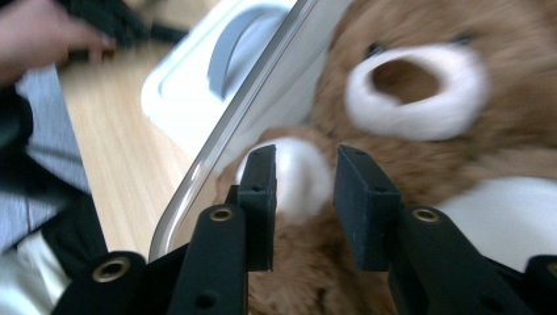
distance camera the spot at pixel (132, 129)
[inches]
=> 11.9 inches
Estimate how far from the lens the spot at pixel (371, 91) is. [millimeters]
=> 147 millimeters
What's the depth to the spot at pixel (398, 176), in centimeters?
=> 13.1 centimeters
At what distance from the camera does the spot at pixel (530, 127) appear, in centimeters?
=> 12.5 centimeters
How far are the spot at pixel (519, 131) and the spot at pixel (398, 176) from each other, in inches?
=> 2.2 inches
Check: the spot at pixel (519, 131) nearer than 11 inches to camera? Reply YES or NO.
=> YES
